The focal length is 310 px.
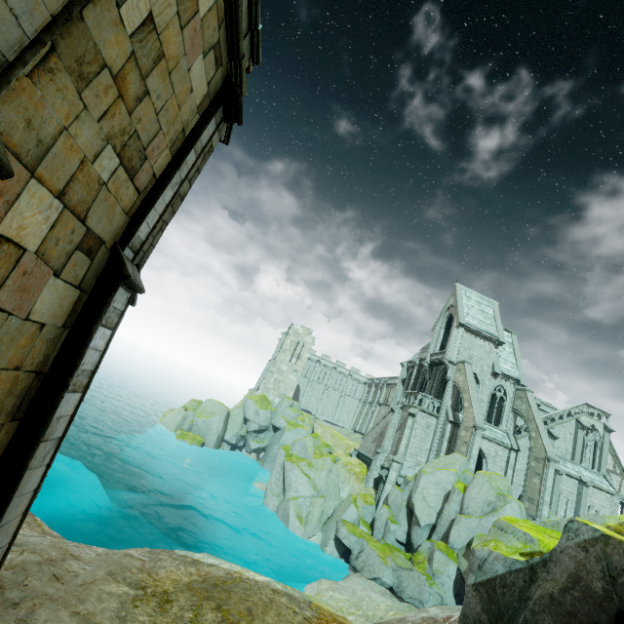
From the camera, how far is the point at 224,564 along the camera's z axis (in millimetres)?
9469

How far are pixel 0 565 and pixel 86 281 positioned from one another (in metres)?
4.67

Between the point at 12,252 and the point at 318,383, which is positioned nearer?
the point at 12,252

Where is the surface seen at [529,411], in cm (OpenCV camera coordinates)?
(2054, 942, 2941)

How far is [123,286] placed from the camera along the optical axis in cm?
577

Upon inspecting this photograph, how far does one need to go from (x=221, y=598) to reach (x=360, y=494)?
2224 centimetres

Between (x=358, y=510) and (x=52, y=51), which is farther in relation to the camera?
(x=358, y=510)

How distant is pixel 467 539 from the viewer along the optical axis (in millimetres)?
18531

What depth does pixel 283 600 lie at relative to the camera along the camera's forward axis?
28.8 ft

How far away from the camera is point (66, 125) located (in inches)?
152

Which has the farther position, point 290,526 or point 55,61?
point 290,526

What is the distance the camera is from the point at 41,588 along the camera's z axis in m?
6.07

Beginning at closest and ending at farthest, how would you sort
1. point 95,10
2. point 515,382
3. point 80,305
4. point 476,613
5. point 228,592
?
point 95,10 < point 80,305 < point 476,613 < point 228,592 < point 515,382

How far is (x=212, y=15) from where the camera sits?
562 centimetres

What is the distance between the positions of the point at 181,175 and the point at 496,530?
1114 cm

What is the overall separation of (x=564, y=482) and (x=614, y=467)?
12516 millimetres

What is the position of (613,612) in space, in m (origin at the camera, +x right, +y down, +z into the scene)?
(4.43, 4.42, 4.58)

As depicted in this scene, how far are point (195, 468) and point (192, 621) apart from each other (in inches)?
1323

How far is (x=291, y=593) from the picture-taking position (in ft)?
30.9

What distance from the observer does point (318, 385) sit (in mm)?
64688

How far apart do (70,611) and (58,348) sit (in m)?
4.97

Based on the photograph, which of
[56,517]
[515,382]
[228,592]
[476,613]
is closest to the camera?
[476,613]

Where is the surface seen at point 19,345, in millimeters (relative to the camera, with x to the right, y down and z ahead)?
(-4050, 465, 4312)
